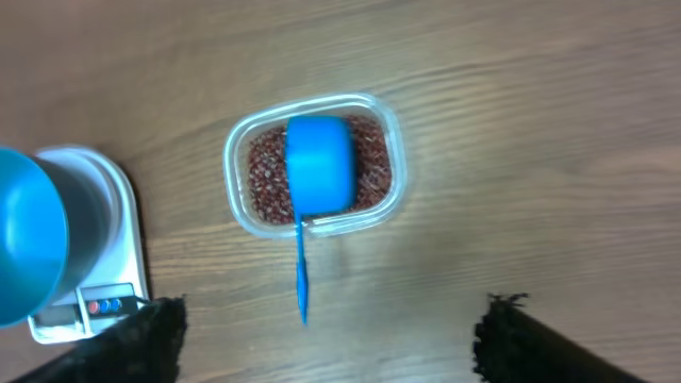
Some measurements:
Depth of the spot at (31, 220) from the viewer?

Approx. 37.1 cm.

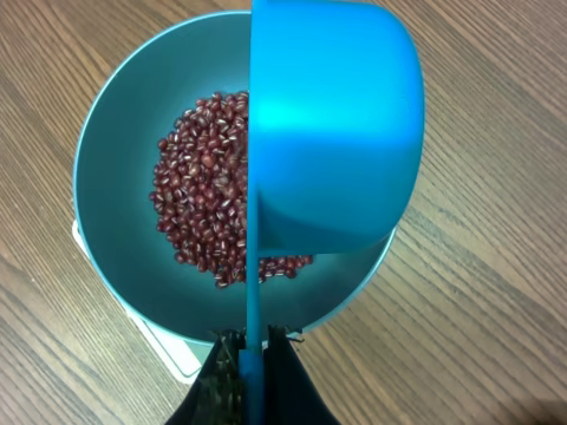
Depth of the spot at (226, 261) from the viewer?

Approx. 23.5 cm.

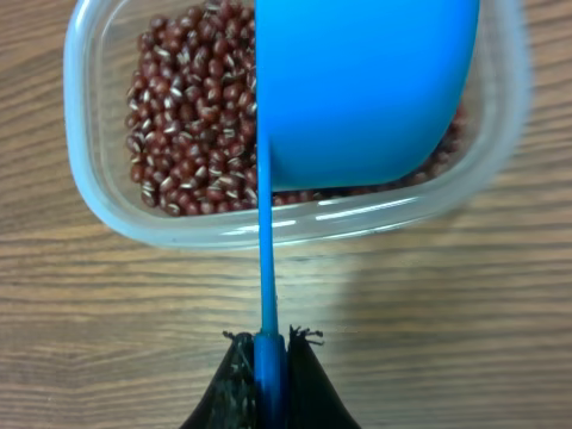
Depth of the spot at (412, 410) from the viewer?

Approx. 18.3 cm.

